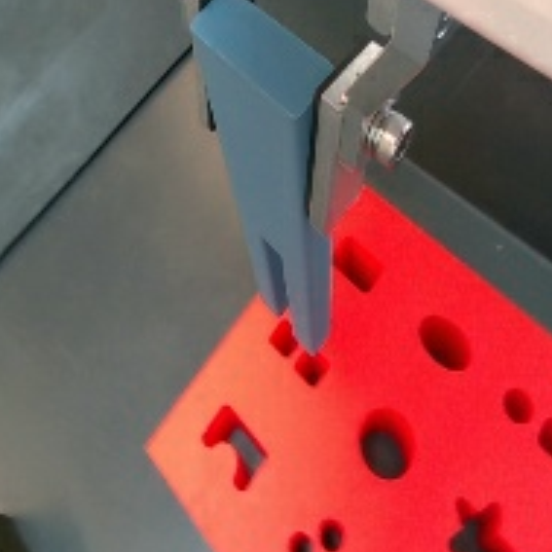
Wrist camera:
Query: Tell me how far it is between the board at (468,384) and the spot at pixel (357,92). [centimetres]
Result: 25.1 centimetres
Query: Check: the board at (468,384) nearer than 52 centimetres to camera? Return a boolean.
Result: true
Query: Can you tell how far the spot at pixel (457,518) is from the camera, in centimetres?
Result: 28.4 centimetres
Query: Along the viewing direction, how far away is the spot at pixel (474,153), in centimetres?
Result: 40.5 centimetres
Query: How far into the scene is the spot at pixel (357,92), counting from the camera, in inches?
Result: 4.0 inches
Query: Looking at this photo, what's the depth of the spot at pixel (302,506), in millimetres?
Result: 293 millimetres
